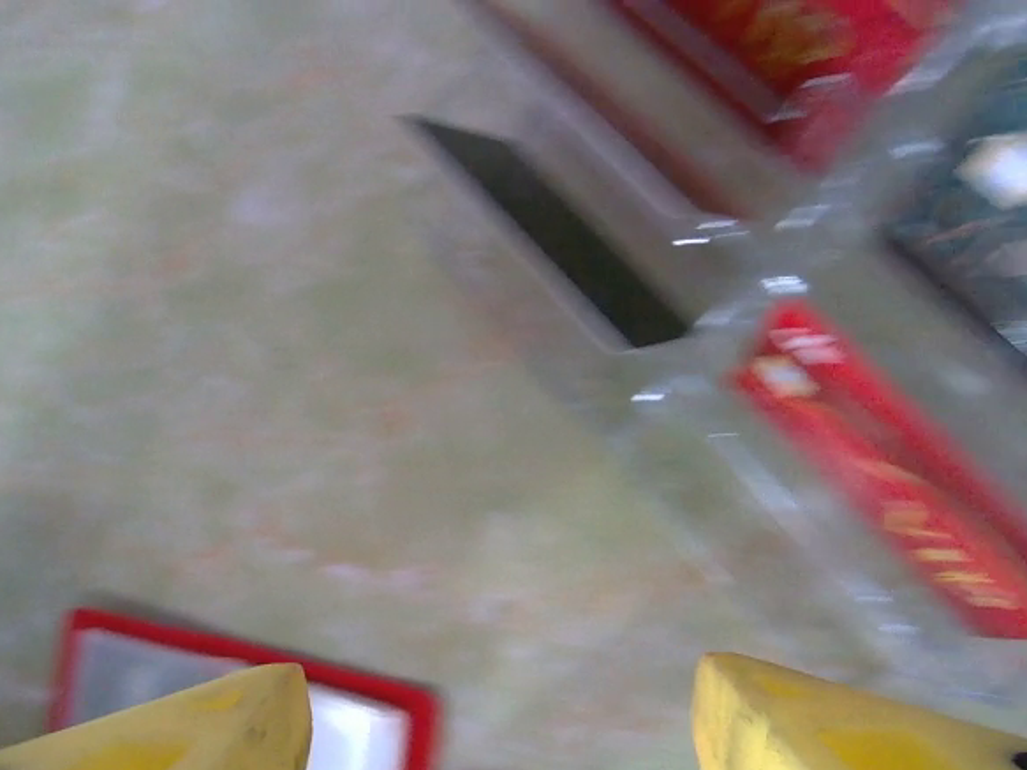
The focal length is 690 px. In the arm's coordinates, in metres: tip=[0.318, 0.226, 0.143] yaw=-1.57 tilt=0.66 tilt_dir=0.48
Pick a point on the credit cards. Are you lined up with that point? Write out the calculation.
Credit cards: at (906, 476)
Spot straight below the gripper: (640, 594)
Error right in the picture ≈ 0.067 m
Error up in the picture ≈ 0.030 m
Picture right, in the arm's axes = (cos(yaw), sin(yaw)) = (cos(-1.57), sin(-1.57)) = (0.001, -1.000)
Picture up, in the arm's axes = (-sin(yaw), cos(yaw)) = (1.000, 0.001)
Move = error right * picture right + error up * picture up = 0.067 * (0.001, -1.000) + 0.030 * (1.000, 0.001) = (0.030, -0.067) m
New position = tip + move = (0.318, 0.226) + (0.030, -0.067) = (0.348, 0.159) m
Distance to move = sqrt(0.030^2 + (-0.067)^2) = 0.073 m
Lined up (within 0.02 m)? 0.073 >= 0.02, so no
